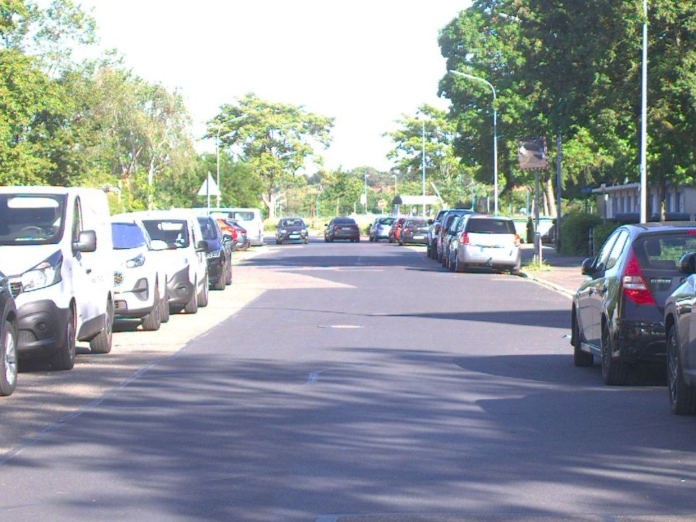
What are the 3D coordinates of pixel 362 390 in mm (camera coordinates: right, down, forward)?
(138, 1173, 20225)

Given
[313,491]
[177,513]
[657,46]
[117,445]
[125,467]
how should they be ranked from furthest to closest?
1. [657,46]
2. [117,445]
3. [125,467]
4. [313,491]
5. [177,513]

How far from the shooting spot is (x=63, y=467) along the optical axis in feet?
46.2

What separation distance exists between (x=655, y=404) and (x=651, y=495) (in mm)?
6302

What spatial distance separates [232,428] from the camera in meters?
16.7

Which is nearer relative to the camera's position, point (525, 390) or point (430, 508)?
point (430, 508)

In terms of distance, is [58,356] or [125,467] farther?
[58,356]

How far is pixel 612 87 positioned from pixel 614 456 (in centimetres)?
4516

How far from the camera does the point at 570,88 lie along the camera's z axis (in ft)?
197

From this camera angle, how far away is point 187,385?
21266mm

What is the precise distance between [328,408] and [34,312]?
15.2ft

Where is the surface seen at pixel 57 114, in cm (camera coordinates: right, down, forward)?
(-1044, -524, 7994)

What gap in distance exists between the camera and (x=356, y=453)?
14984mm

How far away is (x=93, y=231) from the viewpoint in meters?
23.3

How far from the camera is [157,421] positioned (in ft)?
57.4

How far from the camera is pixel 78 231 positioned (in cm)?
2375

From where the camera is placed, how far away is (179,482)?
1345 centimetres

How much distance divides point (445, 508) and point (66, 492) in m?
2.31

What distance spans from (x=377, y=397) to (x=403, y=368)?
373 centimetres

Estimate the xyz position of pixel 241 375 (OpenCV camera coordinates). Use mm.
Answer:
(-1061, 1134, 22284)

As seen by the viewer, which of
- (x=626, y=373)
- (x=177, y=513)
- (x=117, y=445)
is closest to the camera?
(x=177, y=513)

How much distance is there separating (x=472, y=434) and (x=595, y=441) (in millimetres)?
1003
